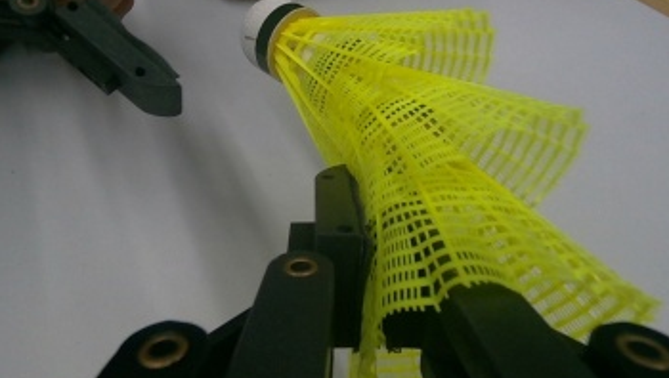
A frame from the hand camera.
1. Can you see whether the spot at pixel (503, 46) or the spot at pixel (354, 75) is farther from the camera?
A: the spot at pixel (503, 46) B: the spot at pixel (354, 75)
A
2. Determine the distance from the spot at pixel (142, 94) to the spot at pixel (75, 266).
A: 3.3 inches B: 2.1 inches
A
3. Could you estimate how far the spot at pixel (75, 266) is from the camera?
A: 6.6 inches B: 1.8 inches C: 3.4 inches
A
